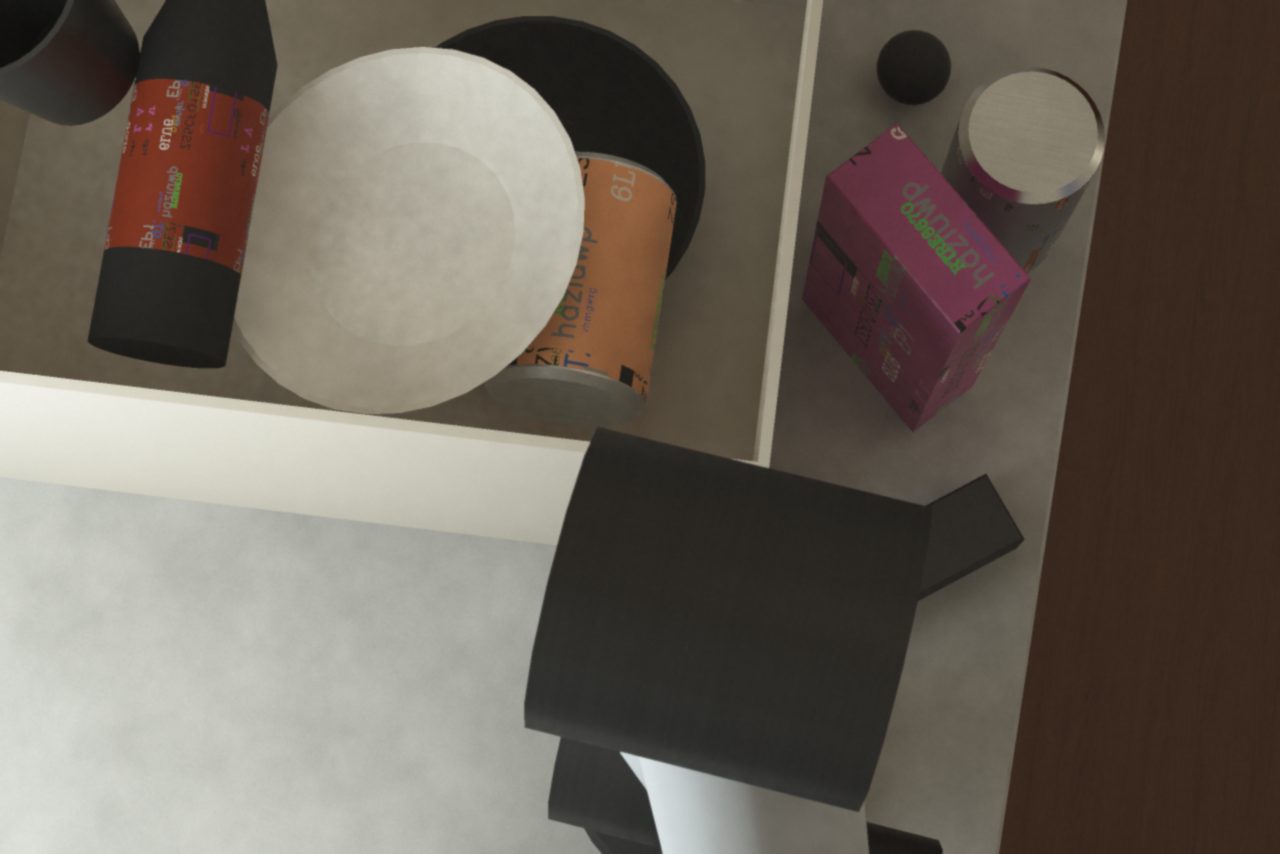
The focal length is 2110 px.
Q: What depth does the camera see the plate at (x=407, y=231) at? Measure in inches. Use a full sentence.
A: From the lens, the plate at (x=407, y=231) is about 37.9 in away.
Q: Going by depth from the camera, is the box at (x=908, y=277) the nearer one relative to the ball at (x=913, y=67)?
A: Yes.
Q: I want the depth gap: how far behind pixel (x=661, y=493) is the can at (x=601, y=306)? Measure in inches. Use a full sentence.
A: Along the optical axis, the can at (x=601, y=306) lies beyond pixel (x=661, y=493) by 12.6 in.
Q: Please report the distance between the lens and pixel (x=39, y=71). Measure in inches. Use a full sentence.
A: In this image, the depth of pixel (x=39, y=71) is roughly 34.0 in.
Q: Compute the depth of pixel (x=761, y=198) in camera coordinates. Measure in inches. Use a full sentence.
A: Seen from the camera, pixel (x=761, y=198) lies at a depth of 42.1 in.
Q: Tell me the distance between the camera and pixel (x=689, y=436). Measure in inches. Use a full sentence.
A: Seen from the camera, pixel (x=689, y=436) lies at a depth of 41.0 in.
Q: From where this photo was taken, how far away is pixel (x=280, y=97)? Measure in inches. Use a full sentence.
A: Pixel (x=280, y=97) has a depth from the camera of 42.8 in.
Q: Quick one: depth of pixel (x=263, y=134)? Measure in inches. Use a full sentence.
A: Looking through the camera, pixel (x=263, y=134) is about 36.8 in away.
